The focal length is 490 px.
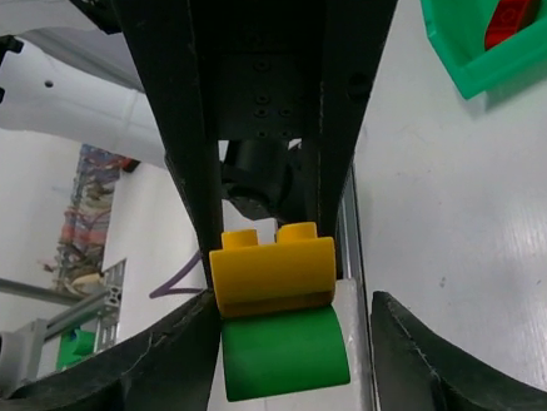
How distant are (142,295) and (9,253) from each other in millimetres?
1651

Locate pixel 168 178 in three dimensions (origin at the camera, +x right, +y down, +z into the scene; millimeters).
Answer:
(-187, -47, 904)

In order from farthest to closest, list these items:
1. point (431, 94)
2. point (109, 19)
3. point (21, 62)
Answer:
point (431, 94)
point (21, 62)
point (109, 19)

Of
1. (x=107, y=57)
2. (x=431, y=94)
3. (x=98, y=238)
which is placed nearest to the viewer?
(x=431, y=94)

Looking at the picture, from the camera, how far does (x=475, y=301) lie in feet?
1.300

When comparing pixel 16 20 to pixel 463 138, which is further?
pixel 463 138

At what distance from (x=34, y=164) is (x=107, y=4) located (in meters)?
2.433

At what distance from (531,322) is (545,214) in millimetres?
88

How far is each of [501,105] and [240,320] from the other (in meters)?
0.406

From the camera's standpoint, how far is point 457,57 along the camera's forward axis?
44.5 centimetres

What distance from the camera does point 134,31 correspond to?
139 mm

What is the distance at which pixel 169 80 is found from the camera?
14.7 centimetres

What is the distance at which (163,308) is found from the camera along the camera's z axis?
76.7cm

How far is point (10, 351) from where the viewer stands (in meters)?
0.998

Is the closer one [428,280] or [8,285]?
[428,280]

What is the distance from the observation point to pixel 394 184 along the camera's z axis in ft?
1.671

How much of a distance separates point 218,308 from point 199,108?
0.197ft

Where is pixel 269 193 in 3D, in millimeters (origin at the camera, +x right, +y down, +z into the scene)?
(-3, -11, 486)

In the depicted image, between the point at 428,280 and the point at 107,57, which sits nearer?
the point at 428,280

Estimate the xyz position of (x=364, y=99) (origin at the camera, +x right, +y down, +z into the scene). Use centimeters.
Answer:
(2.8, -3.3, 15.3)

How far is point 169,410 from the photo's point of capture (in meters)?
0.084

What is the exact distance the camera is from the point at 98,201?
7.634ft

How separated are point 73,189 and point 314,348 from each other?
95.05 inches
